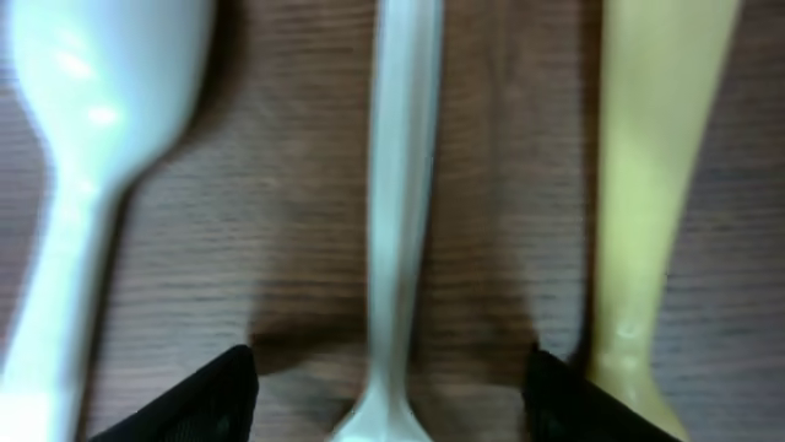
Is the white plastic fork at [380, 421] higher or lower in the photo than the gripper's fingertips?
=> lower
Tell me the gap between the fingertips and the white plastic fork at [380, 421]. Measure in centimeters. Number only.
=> 1.5
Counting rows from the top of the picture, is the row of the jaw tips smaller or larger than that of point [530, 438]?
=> smaller
